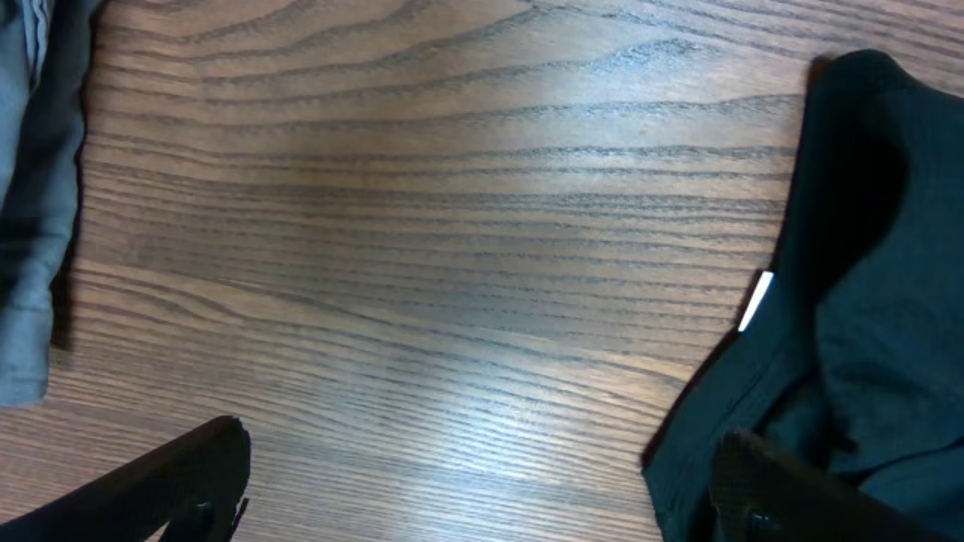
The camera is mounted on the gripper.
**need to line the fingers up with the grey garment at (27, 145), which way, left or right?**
Left, that's it.

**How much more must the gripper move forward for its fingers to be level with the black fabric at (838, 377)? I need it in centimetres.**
9.4 centimetres along the approach axis.

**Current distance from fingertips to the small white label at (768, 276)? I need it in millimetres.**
The gap is 152 millimetres.

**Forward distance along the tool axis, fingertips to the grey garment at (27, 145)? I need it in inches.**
Around 3.8 inches to go.

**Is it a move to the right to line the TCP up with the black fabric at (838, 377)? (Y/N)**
Y

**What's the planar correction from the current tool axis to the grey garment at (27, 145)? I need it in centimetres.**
Shift 15.6 centimetres left and 3.8 centimetres up.

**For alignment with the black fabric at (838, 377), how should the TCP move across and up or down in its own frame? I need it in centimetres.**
It's 15.0 centimetres right and 5.7 centimetres down in the gripper's frame.

